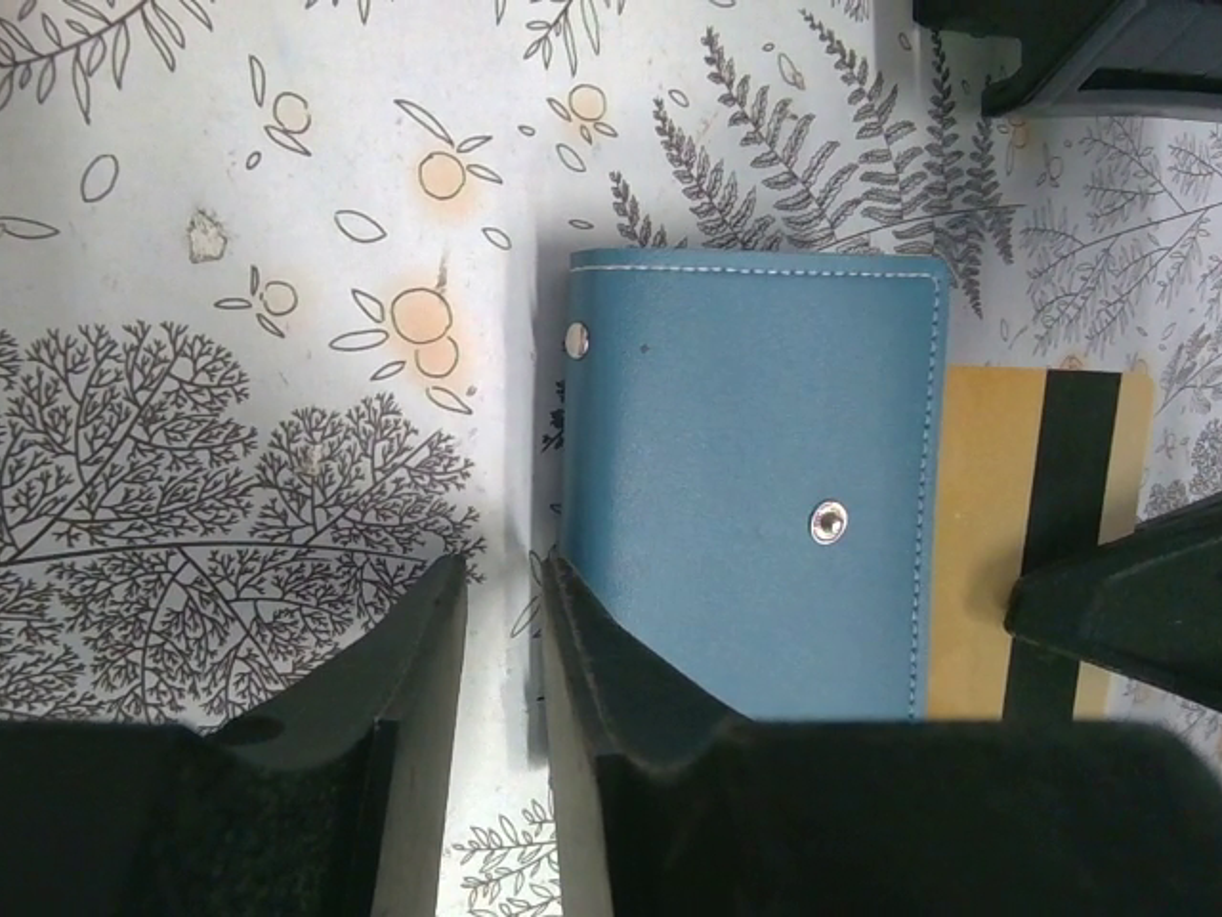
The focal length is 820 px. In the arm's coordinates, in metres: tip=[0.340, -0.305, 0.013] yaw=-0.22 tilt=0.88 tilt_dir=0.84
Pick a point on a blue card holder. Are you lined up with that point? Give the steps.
Blue card holder: pixel (757, 362)
Where the gripper would land, going straight down: (486, 563)
Offset right in the image ≈ 0.043 m
Offset up in the image ≈ 0.038 m
Image right, in the arm's axes = (cos(yaw), sin(yaw)) = (cos(-0.22), sin(-0.22)) = (0.976, -0.218)
Image up, in the arm's axes = (-sin(yaw), cos(yaw)) = (0.218, 0.976)
Move = offset right × image right + offset up × image up = 0.043 × (0.976, -0.218) + 0.038 × (0.218, 0.976) = (0.050, 0.028) m
Goal = tip + move = (0.340, -0.305) + (0.050, 0.028) = (0.390, -0.277) m
Length of the move = √(0.050² + 0.028²) = 0.057 m
Lined up (within 0.02 m)? 0.057 ≥ 0.02, so no
